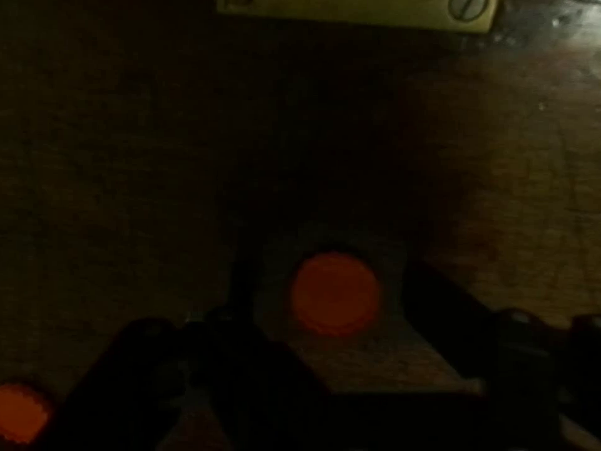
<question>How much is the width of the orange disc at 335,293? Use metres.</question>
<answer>0.031 m</answer>
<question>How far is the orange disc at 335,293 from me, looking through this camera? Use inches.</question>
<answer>6.4 in</answer>
